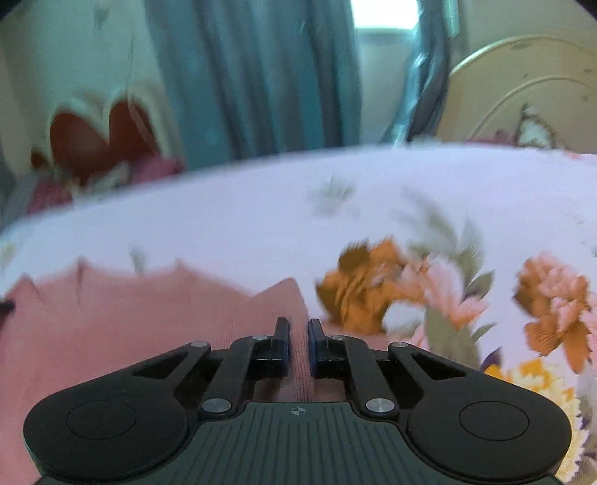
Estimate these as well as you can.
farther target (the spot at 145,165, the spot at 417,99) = spot at 145,165
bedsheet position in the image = 261,208
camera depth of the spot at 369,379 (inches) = 3
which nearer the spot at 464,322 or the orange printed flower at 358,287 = spot at 464,322
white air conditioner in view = Nope
